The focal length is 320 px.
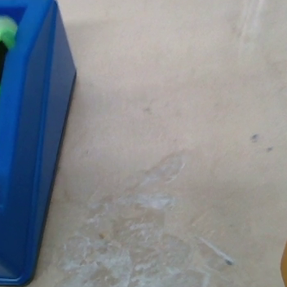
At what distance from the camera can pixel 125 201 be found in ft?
0.593

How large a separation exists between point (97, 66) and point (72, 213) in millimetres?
120

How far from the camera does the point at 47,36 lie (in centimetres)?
17.4

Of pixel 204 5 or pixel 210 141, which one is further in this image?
pixel 204 5

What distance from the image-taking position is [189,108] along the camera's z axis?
0.720 ft

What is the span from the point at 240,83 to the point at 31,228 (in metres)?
0.169

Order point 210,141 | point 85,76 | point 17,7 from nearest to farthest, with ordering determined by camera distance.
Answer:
point 17,7
point 210,141
point 85,76

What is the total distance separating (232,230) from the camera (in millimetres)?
172

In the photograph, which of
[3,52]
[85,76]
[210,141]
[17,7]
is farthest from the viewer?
[85,76]

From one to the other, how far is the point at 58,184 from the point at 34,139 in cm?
3.9

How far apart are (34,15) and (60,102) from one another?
52mm

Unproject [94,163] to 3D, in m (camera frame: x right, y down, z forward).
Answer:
(-0.030, 0.012, 0.195)

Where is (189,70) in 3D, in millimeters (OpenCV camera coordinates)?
(33, -54, 241)

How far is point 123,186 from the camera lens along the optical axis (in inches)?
7.32

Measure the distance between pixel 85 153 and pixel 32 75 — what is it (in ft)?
0.204

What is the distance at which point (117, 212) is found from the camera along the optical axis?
0.177 metres

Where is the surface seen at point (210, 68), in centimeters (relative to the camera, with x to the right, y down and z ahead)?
(5.0, -5.6, 24.2)

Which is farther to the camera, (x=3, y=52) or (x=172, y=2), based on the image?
(x=172, y=2)

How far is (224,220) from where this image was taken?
0.573 feet

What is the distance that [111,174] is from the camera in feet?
0.627

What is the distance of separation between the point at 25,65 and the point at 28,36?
0.020m

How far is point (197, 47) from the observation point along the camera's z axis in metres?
0.256

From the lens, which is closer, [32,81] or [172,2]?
[32,81]
